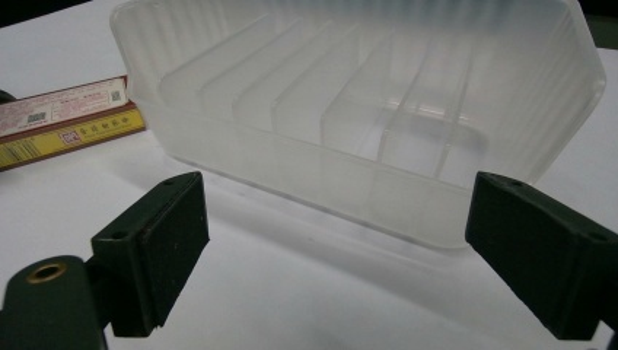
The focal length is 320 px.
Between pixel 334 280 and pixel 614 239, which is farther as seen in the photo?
pixel 334 280

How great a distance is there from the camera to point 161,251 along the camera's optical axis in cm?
6.9

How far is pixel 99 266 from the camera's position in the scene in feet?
0.203

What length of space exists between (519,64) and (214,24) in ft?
0.729

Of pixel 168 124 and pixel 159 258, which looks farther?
pixel 168 124

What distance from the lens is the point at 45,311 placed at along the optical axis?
4.9 centimetres

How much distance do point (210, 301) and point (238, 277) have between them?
17mm

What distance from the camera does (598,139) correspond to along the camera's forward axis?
0.231 meters

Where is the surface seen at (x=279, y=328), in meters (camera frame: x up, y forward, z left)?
(-0.070, 0.143, 0.013)

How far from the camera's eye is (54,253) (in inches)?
6.83

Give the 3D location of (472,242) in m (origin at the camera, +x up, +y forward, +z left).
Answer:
(-0.020, 0.095, -0.049)

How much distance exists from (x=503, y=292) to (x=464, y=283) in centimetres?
1.8

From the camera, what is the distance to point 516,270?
0.256ft

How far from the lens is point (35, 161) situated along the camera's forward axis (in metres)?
0.229

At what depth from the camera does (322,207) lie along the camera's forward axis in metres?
0.192

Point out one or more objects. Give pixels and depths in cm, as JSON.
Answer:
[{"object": "box", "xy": [66, 115], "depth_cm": 23.4}]

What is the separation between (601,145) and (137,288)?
297mm

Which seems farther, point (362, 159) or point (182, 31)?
point (182, 31)
